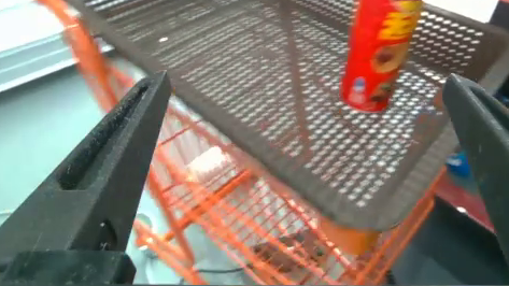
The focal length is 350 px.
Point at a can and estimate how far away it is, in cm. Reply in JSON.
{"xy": [389, 19], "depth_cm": 34.3}
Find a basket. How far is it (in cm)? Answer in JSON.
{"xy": [203, 46], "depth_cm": 52.7}
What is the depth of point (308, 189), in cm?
26.8
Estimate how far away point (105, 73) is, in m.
0.491
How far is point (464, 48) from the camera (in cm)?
46.3
